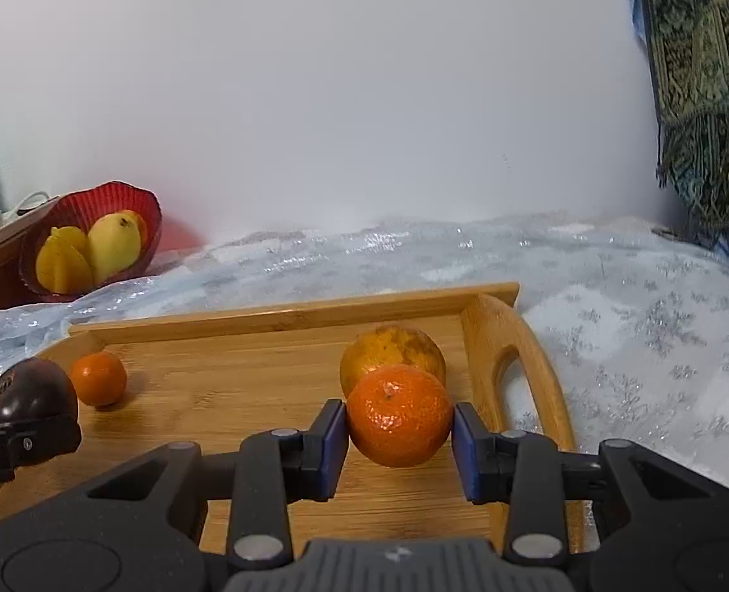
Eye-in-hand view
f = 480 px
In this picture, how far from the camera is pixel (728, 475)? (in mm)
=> 169 mm
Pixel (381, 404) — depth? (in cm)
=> 12.6 cm
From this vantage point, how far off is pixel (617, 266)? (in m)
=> 0.388 m
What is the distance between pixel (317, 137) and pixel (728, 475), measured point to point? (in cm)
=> 59.4 cm
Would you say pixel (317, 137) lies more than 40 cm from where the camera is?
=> Yep
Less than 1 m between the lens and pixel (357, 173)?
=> Yep
